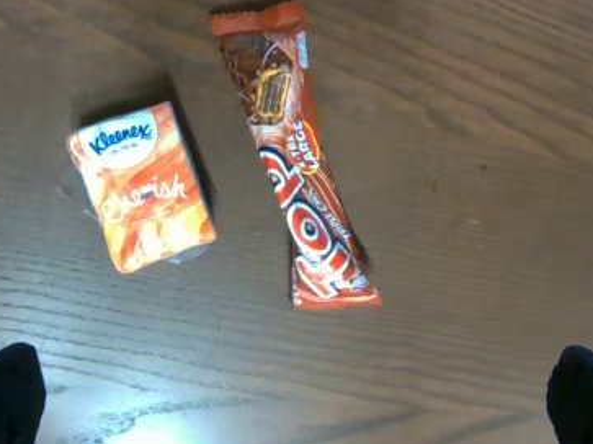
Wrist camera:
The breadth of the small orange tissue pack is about 5 cm.
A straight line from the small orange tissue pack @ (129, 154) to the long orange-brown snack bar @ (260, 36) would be 9 cm long.
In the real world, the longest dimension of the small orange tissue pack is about 7 cm.
